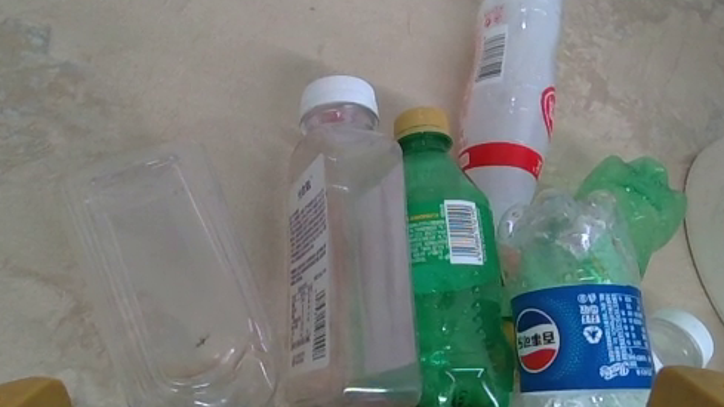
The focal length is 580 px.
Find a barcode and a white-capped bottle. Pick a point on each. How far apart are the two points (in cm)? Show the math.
Barcode: at (465, 241), depth ≈ 26.8 cm
White-capped bottle: at (508, 105), depth ≈ 33.9 cm
Difference in the image plane ≈ 8.3 cm
Depth difference = 33.9 - 26.8 = 7.1 cm
Straight-line distance = √(difference in the image plane² + depth difference²) = √(8.3² + 7.1²) = 10.9 cm
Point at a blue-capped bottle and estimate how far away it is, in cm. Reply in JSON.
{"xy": [573, 261], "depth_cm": 25.0}
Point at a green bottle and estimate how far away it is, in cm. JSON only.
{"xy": [465, 352], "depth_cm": 25.4}
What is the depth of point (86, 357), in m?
0.243
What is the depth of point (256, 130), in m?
0.317
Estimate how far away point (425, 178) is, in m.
0.287
